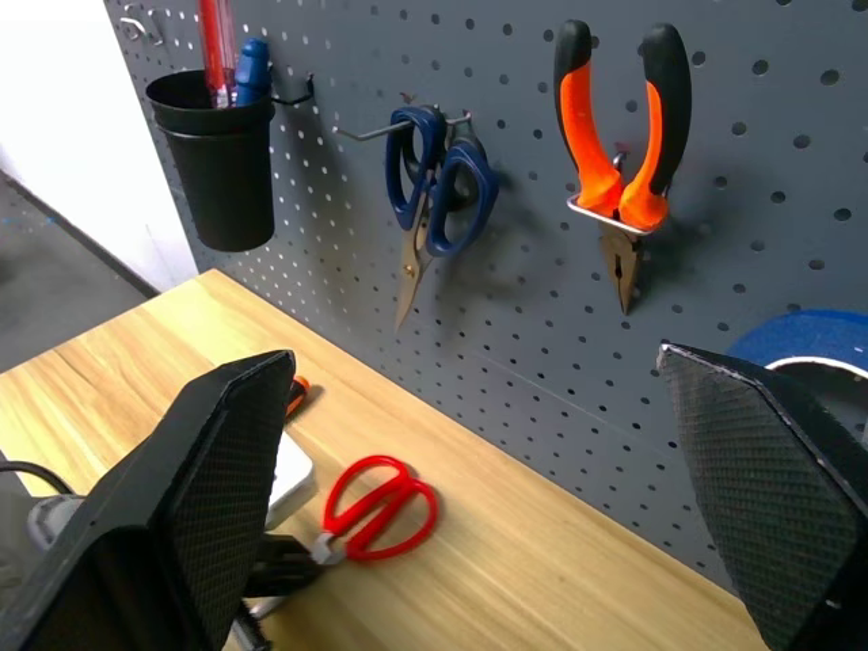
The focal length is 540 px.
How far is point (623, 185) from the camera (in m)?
0.24
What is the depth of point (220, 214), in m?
0.41
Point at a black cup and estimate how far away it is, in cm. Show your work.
Position in the image: (219, 145)
Opposite edges: (179, 173), (268, 140)
Size in pixels = sqrt((268 - 179)**2 + (173 - 140)**2) = 95 px
True size ~ 6.9 cm
Depth = focal length * true size / size in pixels = 540 * 6.9 / 95 = 39.2 cm
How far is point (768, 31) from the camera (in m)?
0.20
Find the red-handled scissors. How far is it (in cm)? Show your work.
Position in the image: (396, 494)
Opposite edges: (327, 502), (430, 532)
Size in pixels = sqrt((430 - 327)**2 + (532 - 502)**2) = 107 px
True size ~ 8.8 cm
Depth = focal length * true size / size in pixels = 540 * 8.8 / 107 = 44.4 cm
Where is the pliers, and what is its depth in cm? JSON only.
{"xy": [638, 206], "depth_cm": 22.6}
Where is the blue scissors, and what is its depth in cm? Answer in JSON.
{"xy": [453, 179], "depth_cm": 31.2}
